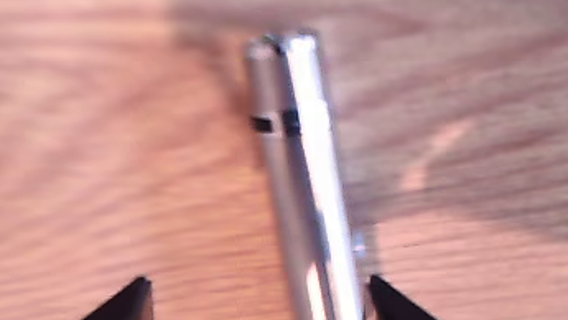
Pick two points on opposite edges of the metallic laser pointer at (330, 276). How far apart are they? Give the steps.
True span ≈ 1.4 cm
Endpoints: (291, 283), (355, 272)
Apparent span = √((355 − 291)² + (283 − 272)²) = 65 px
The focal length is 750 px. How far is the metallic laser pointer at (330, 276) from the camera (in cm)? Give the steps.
Depth = focal length × true span ÷ apparent span = 750 × 1.4 ÷ 65 = 16.2 cm
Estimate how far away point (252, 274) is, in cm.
17.8
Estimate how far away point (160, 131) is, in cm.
17.7
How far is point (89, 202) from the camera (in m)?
0.187
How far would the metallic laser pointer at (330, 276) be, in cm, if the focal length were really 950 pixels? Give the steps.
Depth = focal length × true span ÷ apparent span = 950 × 1.4 ÷ 65 = 20.5 cm
